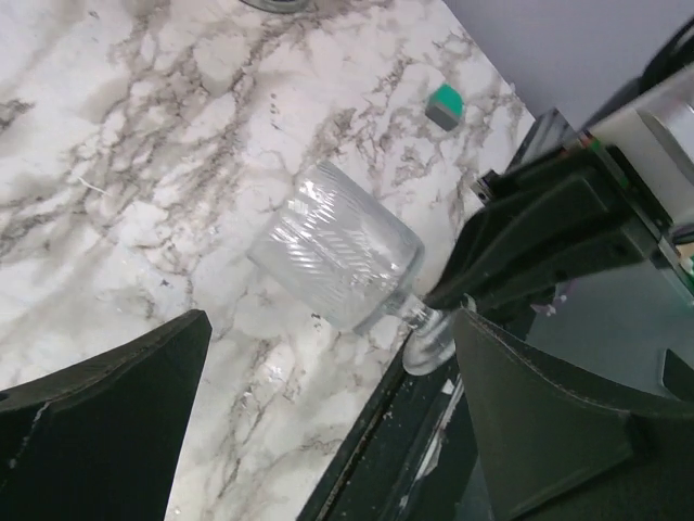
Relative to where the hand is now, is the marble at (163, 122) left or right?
left
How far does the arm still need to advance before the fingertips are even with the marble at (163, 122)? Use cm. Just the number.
25.7
